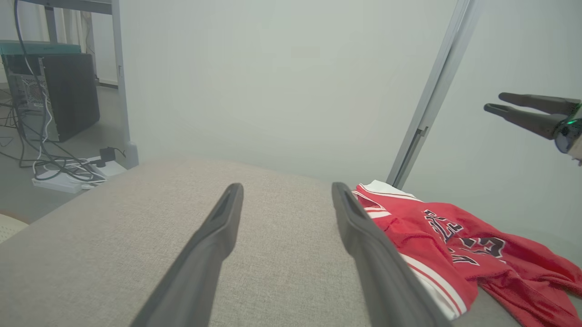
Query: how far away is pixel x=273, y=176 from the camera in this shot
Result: about 47.8 cm
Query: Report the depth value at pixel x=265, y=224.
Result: about 32.4 cm
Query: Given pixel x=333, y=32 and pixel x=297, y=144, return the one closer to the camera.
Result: pixel x=333, y=32
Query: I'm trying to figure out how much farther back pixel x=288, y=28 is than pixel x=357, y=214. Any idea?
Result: about 53.5 cm
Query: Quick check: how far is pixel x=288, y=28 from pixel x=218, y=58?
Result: about 22.3 cm
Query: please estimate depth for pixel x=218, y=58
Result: about 66.0 cm
